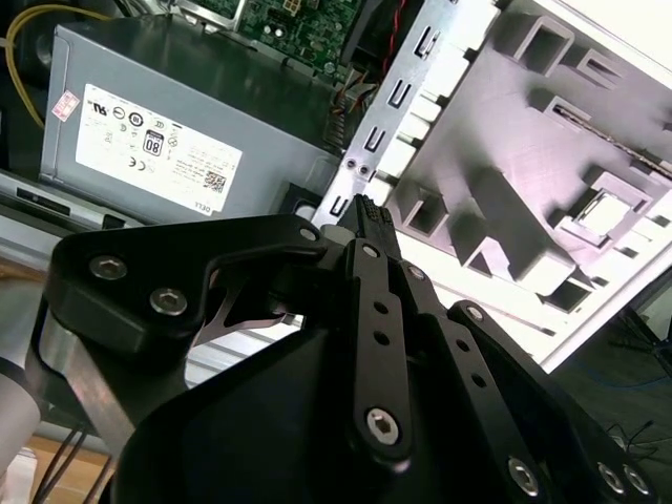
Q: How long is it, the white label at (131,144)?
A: Around 3.0 inches.
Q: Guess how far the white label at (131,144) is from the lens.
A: Around 8.1 inches.
